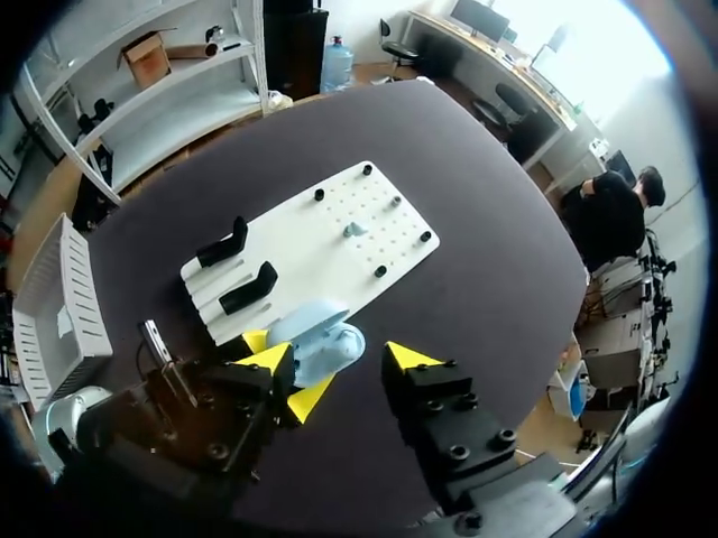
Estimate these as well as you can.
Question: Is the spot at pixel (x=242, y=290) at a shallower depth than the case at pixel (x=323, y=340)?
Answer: nope

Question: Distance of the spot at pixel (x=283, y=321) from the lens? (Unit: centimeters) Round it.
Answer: 12cm

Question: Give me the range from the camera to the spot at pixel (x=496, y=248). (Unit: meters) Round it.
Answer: 0.32m

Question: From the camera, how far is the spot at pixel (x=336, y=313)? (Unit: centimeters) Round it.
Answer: 12cm

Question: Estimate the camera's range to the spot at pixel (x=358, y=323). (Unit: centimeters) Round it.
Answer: 26cm

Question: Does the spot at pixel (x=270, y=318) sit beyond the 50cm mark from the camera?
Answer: nope

